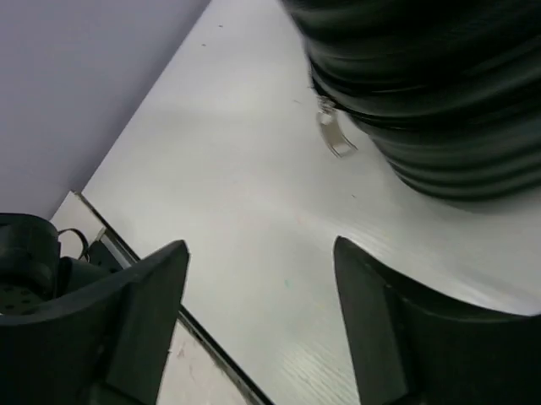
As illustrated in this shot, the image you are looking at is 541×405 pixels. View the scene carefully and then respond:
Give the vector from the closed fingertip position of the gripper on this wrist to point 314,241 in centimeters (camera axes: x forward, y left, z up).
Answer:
(11.6, -3.8, -1.0)

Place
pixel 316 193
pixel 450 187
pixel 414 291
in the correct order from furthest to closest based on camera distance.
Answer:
pixel 316 193
pixel 450 187
pixel 414 291

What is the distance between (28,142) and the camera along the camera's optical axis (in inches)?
21.39

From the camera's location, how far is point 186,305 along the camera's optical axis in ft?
1.029

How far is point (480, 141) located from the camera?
146 millimetres

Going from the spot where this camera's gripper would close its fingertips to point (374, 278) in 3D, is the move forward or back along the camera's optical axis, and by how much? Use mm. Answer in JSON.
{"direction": "back", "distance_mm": 51}

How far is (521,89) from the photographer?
123 millimetres

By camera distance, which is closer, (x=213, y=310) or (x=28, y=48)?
(x=213, y=310)

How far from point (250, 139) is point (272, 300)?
0.588ft

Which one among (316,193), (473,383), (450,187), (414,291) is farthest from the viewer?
(316,193)

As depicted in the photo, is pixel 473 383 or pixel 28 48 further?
pixel 28 48

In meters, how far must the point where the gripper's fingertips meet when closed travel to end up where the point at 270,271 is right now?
0.133

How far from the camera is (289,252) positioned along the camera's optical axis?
27.4 centimetres

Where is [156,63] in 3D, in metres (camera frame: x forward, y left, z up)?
(0.629, 0.219, 0.268)

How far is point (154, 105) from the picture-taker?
54.4 cm

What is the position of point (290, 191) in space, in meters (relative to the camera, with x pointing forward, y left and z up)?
(0.301, -0.016, 0.012)

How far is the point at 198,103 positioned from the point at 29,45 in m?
0.292

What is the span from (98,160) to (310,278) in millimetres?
525

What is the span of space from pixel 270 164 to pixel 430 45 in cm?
22.8

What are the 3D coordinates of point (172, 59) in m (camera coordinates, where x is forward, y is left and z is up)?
(0.584, 0.176, 0.256)

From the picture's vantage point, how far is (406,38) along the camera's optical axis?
0.109 meters

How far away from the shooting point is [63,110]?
56.1 centimetres

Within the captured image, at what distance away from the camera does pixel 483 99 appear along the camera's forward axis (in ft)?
0.414

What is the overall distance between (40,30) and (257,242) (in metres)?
0.504

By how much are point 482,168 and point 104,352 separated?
0.594 feet

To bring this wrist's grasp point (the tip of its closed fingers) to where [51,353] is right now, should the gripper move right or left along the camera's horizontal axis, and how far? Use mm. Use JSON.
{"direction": "left", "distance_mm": 35}

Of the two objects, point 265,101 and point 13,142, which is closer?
point 265,101
